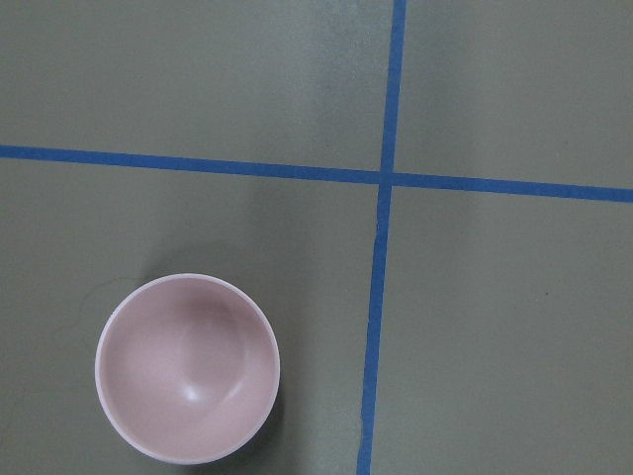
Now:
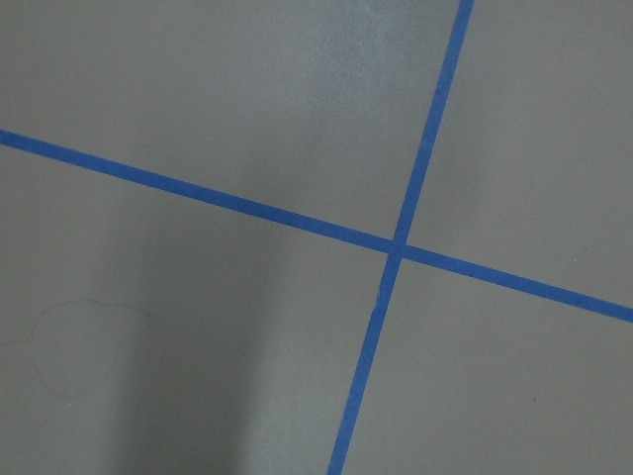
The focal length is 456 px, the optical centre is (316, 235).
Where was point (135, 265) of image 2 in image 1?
[157, 240]
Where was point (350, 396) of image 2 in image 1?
[370, 320]
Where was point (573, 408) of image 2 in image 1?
[585, 293]
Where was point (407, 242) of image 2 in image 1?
[394, 171]
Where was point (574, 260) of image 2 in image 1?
[555, 155]
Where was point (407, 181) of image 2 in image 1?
[383, 116]
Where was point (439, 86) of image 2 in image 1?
[394, 26]
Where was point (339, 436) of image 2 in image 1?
[367, 359]
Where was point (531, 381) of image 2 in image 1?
[539, 275]
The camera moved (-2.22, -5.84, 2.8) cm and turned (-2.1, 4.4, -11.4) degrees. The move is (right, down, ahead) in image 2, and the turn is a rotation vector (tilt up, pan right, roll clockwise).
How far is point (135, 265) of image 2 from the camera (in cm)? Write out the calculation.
In image 1: (157, 240)
Lens distortion: small
Corrected for the turn = (157, 240) rotated by (2.1, -4.4, 11.4) degrees = (120, 187)
Parallax in y = 187 - 265 = -78 px
Pixels from centre = 187 - 235 = -48 px
Depth = (focal length * move down - pixels from centre * move ahead) / parallax = (456 * (-5.84) - (-48) * 2.8) / (-78) = (-2663.04 - (-134.4)) / (-78) = -2528.64 / (-78) = 32.4 cm
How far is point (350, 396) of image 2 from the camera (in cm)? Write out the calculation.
In image 1: (370, 320)
Lens distortion: small
Corrected for the turn = (370, 320) rotated by (2.1, -4.4, 11.4) degrees = (319, 308)
Parallax in y = 308 - 396 = -88 px
Pixels from centre = 308 - 235 = 73 px
Depth = (focal length * move down - pixels from centre * move ahead) / parallax = (456 * (-5.84) - 73 * 2.8) / (-88) = (-2663.04 - 204.4) / (-88) = -2867.44 / (-88) = 32.6 cm
